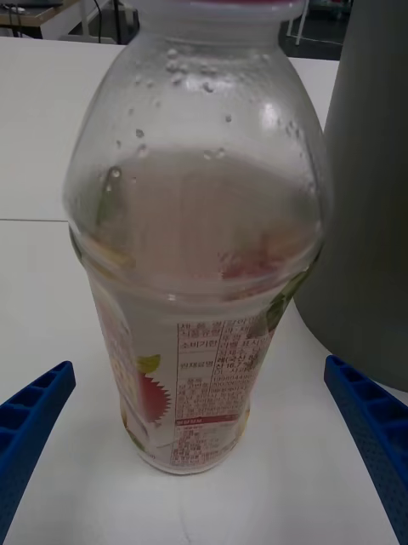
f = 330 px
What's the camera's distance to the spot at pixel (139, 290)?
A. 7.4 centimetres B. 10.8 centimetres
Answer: A. 7.4 centimetres
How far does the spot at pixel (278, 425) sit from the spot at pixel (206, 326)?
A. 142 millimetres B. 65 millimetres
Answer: A. 142 millimetres
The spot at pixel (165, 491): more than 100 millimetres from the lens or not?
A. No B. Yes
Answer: B. Yes
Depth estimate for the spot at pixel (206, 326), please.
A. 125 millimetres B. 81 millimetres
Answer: B. 81 millimetres
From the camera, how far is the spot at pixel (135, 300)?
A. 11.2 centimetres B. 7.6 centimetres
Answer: B. 7.6 centimetres
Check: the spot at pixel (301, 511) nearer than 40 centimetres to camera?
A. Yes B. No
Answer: A. Yes
